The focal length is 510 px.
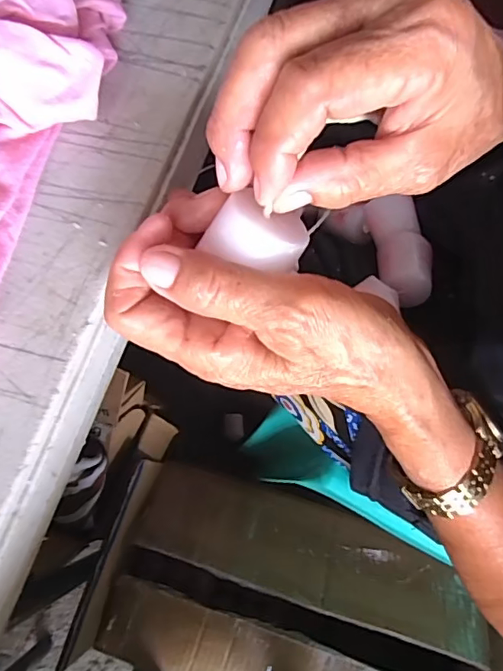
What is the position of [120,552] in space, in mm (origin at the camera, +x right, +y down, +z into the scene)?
(-158, 256, 592)

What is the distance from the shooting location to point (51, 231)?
0.721ft

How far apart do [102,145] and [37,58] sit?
43 millimetres

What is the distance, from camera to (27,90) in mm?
209

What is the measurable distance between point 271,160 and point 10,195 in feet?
0.39

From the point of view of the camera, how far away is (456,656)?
1.900 ft

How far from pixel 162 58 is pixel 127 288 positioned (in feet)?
0.44

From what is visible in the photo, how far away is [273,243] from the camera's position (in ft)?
0.59

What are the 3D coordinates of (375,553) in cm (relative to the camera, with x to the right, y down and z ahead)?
(15.5, 28.2, 67.1)

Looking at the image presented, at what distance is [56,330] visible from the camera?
0.21 meters

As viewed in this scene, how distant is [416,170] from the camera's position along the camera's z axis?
0.598 feet

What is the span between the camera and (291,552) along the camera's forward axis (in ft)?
2.14

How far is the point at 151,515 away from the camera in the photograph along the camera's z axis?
2.044ft

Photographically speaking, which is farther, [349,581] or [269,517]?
[269,517]

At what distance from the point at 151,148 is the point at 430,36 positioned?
130 mm

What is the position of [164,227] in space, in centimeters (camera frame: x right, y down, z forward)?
(-3.3, -3.9, 18.7)

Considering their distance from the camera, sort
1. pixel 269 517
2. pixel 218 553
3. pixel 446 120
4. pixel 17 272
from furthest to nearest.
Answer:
1. pixel 269 517
2. pixel 218 553
3. pixel 17 272
4. pixel 446 120

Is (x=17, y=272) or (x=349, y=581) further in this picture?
(x=349, y=581)

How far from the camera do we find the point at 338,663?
0.59 metres

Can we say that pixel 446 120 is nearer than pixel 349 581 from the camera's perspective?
Yes

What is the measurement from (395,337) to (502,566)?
128mm

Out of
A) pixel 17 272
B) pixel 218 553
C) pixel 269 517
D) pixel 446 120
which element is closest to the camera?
pixel 446 120
